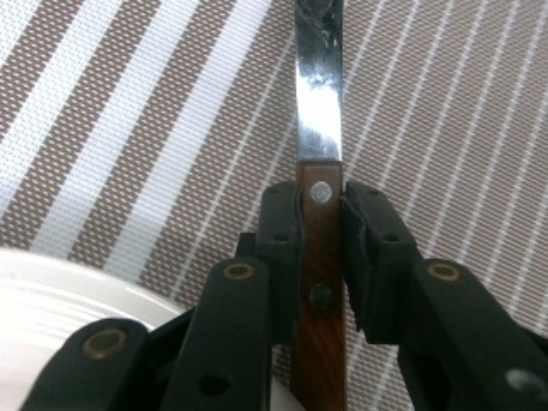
| the striped placemat at (478, 144) distance from the wooden handle at (319, 283) (inches) | 4 |
| camera depth of the striped placemat at (478, 144) (inches) | 5 |
| pixel (60, 168) to the steel blade at (319, 95) dist (inches) | 3 |
| the wooden handle at (319, 283) camera range (inches) | 4 |
| range to pixel (273, 276) (inches) | 3 |
| more distant of the steel blade at (319, 95) / pixel (266, 112) | pixel (266, 112) |
